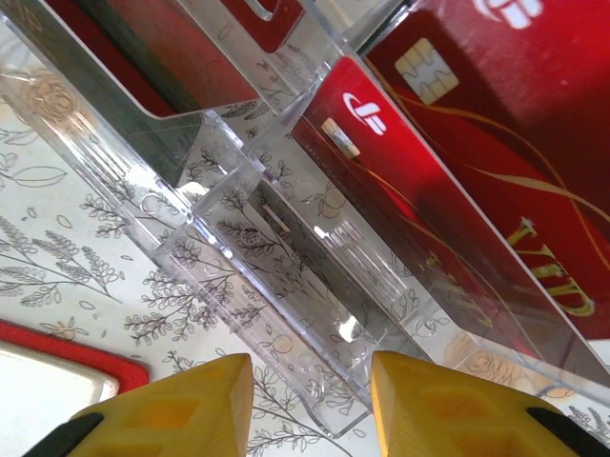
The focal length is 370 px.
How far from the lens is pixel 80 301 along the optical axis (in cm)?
15.9

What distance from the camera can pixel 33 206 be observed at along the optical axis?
0.15m

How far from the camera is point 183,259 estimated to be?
0.16m

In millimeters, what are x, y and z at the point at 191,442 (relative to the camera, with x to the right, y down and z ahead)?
(-18, 32, 56)

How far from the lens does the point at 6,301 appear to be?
0.16 meters

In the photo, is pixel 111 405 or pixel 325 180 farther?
pixel 325 180

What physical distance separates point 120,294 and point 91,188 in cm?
4.7

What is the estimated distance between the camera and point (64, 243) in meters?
0.16

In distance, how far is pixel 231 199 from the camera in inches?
6.28

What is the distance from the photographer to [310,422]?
174mm

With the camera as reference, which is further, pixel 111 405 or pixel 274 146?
pixel 274 146

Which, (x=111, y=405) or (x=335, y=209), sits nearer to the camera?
(x=111, y=405)

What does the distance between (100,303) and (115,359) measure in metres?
0.03

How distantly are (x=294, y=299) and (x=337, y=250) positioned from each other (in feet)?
0.10

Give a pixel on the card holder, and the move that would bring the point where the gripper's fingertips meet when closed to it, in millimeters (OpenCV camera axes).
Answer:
(276, 276), offset (-15, -14, 72)

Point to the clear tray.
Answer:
(247, 248)

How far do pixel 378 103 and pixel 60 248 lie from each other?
0.15 meters

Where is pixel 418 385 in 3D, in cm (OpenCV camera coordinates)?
(2.2, 3.0, 7.2)

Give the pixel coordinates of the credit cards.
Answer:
(496, 142)

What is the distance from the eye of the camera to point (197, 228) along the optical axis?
16.0cm
